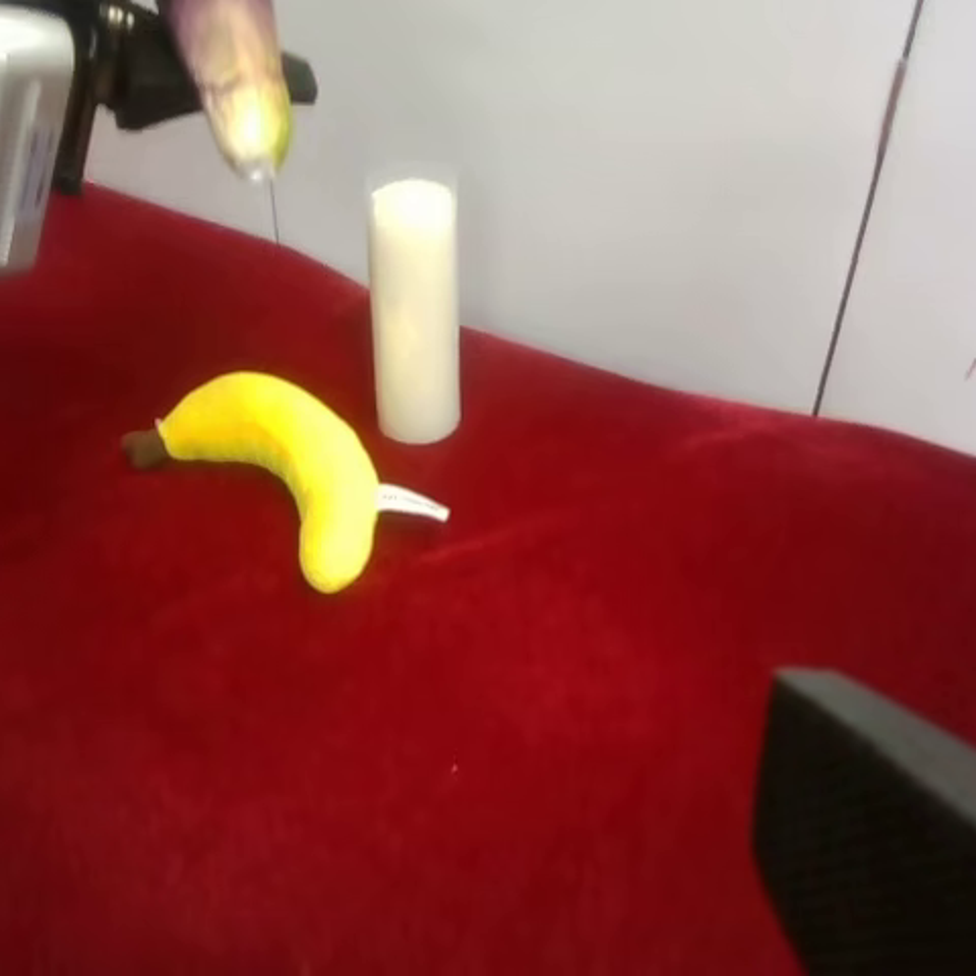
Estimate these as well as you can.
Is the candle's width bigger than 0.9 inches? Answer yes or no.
yes
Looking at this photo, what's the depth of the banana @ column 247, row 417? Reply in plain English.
Roughly 26.9 inches from the viewpoint.
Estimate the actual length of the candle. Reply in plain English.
around 5.8 inches
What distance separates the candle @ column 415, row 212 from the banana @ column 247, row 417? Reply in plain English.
I'd say 5.7 inches.
